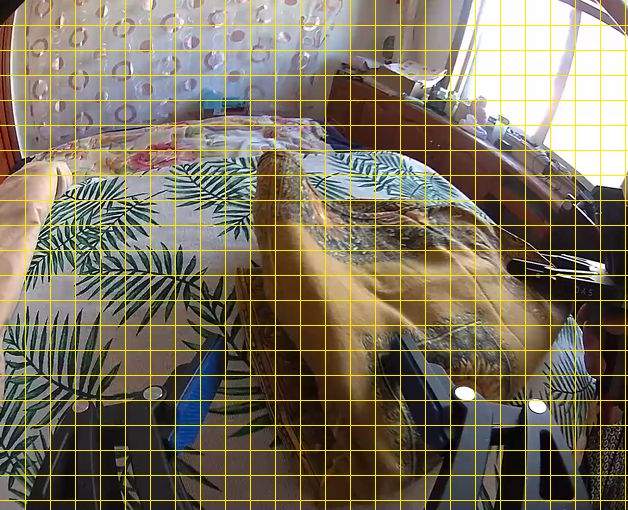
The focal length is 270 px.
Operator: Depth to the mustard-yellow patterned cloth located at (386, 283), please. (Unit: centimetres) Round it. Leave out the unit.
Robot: 15
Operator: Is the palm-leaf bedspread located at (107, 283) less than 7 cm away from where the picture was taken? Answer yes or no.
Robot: No.
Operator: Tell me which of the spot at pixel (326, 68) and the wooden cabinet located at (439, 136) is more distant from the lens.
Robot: spot at pixel (326, 68)
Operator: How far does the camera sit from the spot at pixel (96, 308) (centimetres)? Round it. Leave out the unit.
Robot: 14
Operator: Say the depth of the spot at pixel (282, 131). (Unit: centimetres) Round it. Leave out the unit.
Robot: 111
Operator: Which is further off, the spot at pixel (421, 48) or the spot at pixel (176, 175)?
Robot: spot at pixel (421, 48)
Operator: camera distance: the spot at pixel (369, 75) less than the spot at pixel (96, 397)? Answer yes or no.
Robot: No.
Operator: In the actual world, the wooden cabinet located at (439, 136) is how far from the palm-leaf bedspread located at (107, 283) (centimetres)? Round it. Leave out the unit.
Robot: 153
